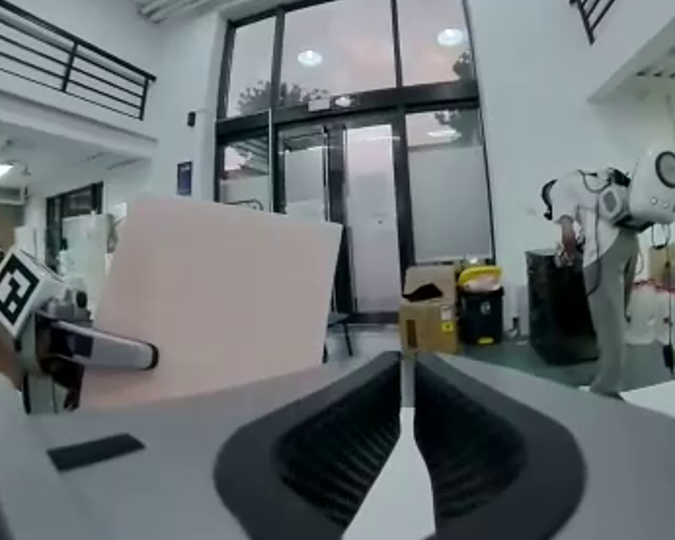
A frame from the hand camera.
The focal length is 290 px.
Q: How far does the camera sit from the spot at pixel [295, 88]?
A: about 342.5 cm
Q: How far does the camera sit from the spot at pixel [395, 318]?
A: about 334.2 cm
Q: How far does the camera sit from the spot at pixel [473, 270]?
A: about 242.0 cm
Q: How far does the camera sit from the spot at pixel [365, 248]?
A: about 338.1 cm
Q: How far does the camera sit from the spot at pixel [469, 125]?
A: about 276.2 cm
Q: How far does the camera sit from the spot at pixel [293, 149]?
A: about 352.3 cm
